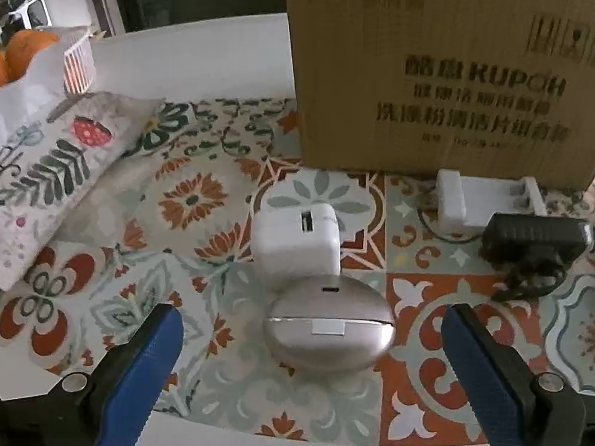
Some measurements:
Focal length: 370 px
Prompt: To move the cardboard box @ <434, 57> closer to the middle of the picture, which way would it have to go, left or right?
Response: Left

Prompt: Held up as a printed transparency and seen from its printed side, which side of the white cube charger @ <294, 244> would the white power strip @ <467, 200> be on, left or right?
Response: Right

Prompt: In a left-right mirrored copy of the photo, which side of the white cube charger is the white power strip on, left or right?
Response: Left

